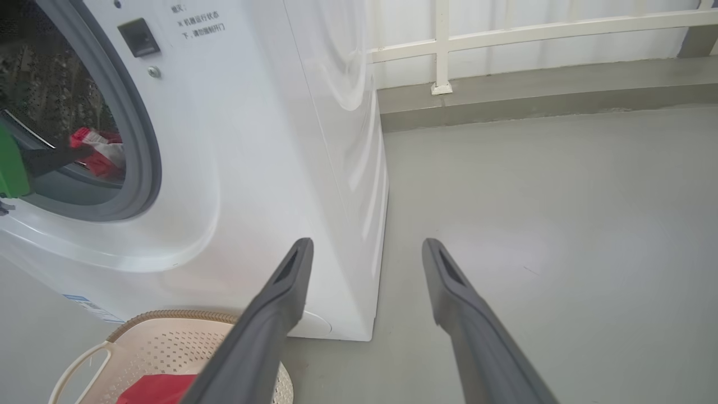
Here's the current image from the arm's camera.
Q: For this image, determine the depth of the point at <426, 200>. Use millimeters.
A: That's 742 mm.
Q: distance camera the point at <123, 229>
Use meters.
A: The camera is 0.358 m from the point at <123, 229>.
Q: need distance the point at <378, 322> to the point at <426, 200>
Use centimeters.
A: It's about 36.5 cm.
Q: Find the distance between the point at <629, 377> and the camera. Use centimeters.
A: About 37.8 cm from the camera.
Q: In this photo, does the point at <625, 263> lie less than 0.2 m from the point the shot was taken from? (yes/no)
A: No
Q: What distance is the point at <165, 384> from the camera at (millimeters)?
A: Estimated at 353 mm.
